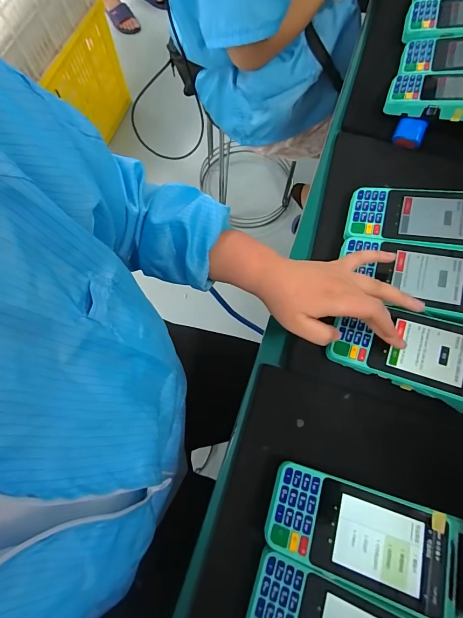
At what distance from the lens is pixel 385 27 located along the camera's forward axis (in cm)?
52.4

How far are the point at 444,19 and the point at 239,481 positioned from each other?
699 millimetres

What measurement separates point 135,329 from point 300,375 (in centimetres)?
20.1

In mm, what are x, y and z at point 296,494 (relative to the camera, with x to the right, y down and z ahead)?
(59, 170, 322)

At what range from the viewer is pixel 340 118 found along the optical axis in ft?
1.61

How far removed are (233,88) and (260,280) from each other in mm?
500

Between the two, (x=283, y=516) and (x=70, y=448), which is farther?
(x=283, y=516)

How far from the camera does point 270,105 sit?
63.9 cm

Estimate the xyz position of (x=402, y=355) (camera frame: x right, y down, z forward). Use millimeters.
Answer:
(172, 46, 346)

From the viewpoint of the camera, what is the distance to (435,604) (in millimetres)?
276

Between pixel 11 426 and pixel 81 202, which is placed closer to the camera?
pixel 11 426

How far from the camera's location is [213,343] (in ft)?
2.06

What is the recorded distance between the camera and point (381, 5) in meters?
0.54

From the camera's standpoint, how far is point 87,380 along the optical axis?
209 mm

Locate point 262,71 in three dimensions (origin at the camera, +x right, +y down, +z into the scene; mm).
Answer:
(58, -449, 610)

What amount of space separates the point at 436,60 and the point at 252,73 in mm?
307

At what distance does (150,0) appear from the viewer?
166.3cm

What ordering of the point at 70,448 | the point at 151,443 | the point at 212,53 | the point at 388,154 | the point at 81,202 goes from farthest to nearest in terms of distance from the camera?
the point at 212,53 > the point at 388,154 > the point at 151,443 > the point at 81,202 > the point at 70,448

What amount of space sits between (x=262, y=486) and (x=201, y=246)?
0.827 feet

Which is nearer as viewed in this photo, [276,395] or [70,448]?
[70,448]

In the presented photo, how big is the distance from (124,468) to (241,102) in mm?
678

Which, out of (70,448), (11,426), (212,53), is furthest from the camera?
(212,53)

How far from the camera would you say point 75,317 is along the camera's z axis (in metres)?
0.20
